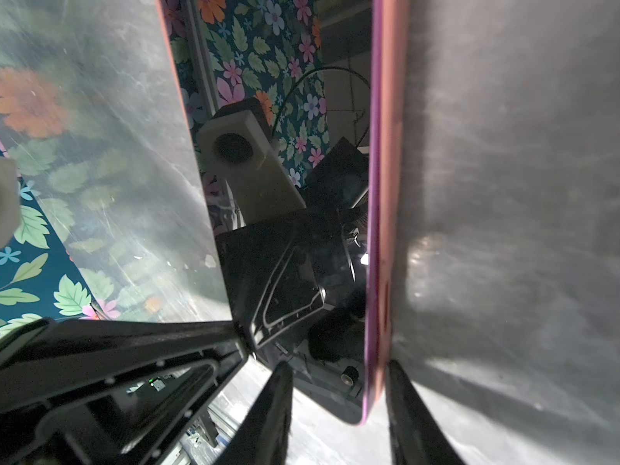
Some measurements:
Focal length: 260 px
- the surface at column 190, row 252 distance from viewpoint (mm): 170
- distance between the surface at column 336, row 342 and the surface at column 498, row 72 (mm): 82
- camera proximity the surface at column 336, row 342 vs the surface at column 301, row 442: surface at column 336, row 342
